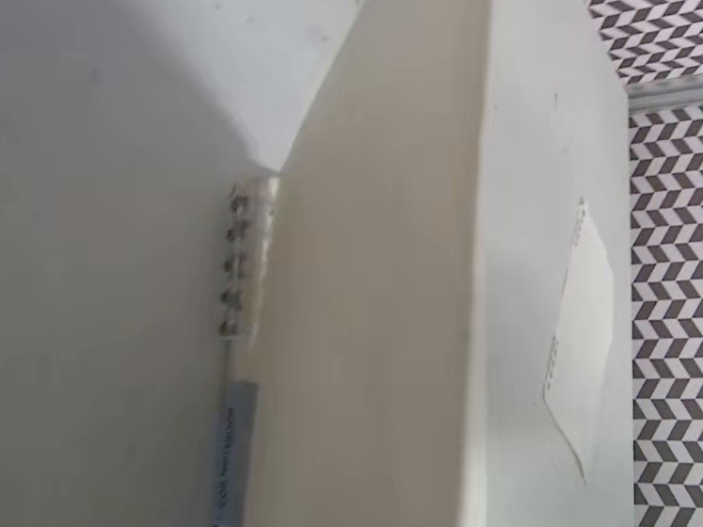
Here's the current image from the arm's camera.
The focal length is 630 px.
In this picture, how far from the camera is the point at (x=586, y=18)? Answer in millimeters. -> ~702 mm
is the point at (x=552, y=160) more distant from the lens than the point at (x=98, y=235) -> Yes
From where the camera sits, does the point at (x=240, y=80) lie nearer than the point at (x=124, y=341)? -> No
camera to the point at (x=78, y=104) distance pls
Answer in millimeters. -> ~197 mm
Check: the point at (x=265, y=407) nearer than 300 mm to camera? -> Yes
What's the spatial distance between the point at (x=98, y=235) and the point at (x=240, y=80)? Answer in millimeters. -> ~76 mm
